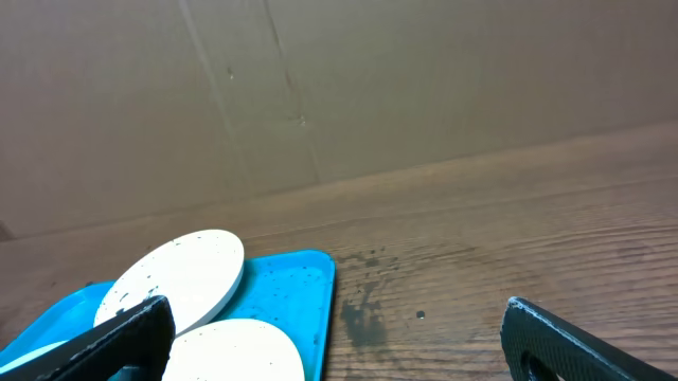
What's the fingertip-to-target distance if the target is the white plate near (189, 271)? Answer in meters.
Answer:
I'd put it at 0.424 meters.
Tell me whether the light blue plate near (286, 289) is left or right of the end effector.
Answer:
Easy: left.
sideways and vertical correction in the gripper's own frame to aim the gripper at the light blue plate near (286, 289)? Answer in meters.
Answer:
It's 0.058 meters left and 0.197 meters down in the gripper's frame.
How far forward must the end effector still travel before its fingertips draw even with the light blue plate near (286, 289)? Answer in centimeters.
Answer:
23.9 centimeters forward.
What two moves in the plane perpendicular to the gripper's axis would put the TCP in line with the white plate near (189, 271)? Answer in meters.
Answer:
The sideways and vertical offset from the gripper's axis to the white plate near (189, 271) is 0.200 meters left and 0.222 meters down.
